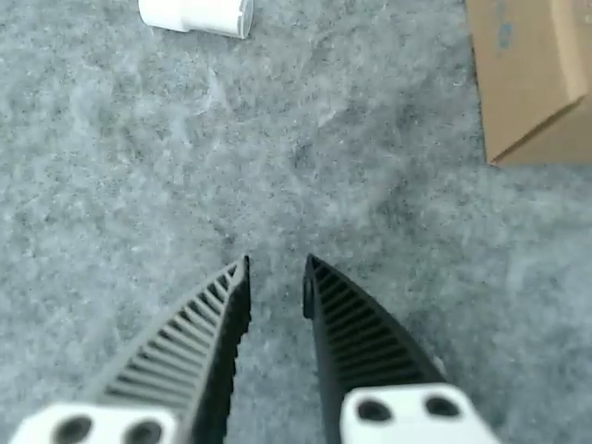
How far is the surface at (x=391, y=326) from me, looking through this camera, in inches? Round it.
4 in
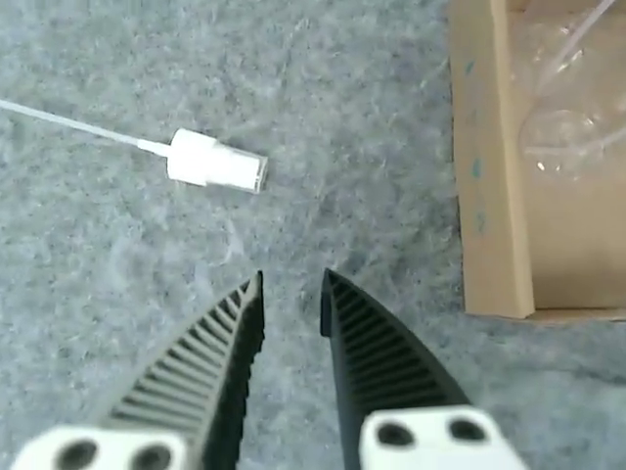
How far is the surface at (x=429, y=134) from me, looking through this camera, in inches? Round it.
8 in
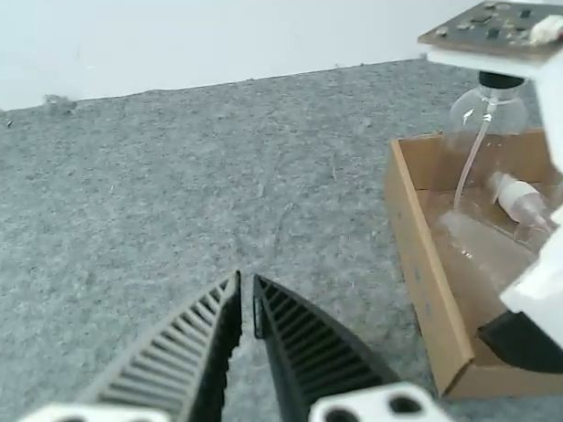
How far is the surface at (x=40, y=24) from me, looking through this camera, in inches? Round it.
20 in
